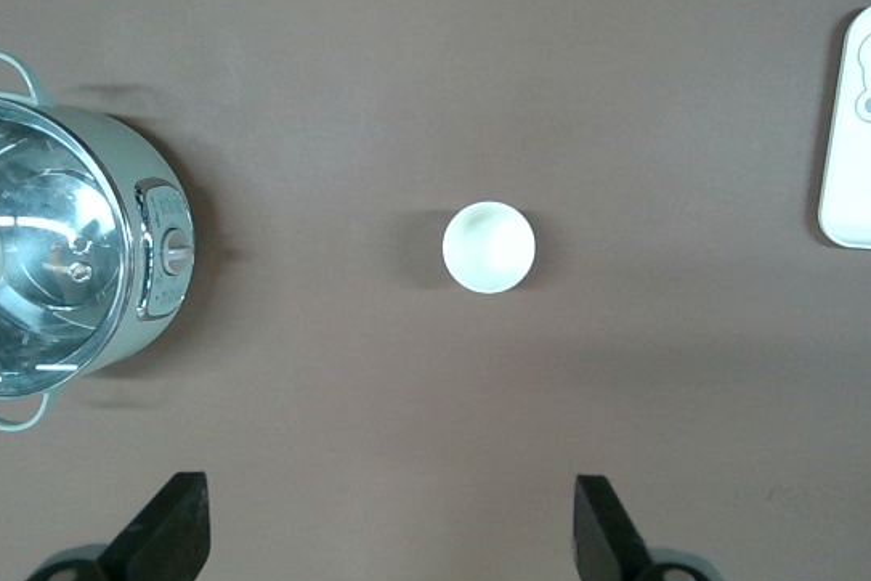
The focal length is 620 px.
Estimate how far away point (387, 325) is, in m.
0.618
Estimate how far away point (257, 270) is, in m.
0.617
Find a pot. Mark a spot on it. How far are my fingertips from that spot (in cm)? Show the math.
Where the fingertips would meet: at (391, 508), depth: about 16.4 cm
Pot: at (52, 225), depth: about 56.4 cm
Ahead = object depth - fingertip depth = 56.4 - 16.4 = 40.0 cm
Right of the fingertips: about -33.5 cm
Down from the fingertips: about -10.6 cm
Distance = sqrt(ahead^2 + right^2 + down^2) = sqrt(40.0^2 + (-33.5)^2 + (-10.6)^2) = 53.2 cm
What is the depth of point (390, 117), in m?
0.592
